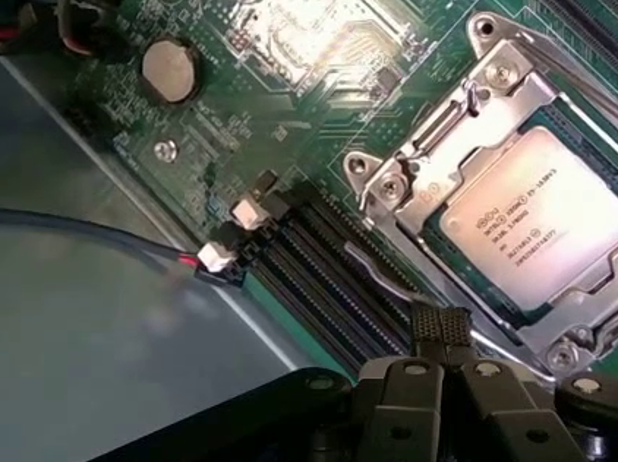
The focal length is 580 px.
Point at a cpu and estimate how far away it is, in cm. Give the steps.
Position in the image: (541, 220)
Opposite edges: (481, 271), (592, 170)
Size in the image = √((592 - 481)² + (271 - 170)²) = 150 px
Physical size ≈ 4.2 cm
Depth = focal length × physical size / size in the image = 580 × 4.2 / 150 = 16.2 cm
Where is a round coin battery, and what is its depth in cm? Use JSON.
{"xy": [169, 69], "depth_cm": 18.5}
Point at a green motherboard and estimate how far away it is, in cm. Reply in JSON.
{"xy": [295, 12], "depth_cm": 17.5}
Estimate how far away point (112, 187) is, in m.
0.195
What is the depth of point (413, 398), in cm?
9.7
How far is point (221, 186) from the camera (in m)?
0.194
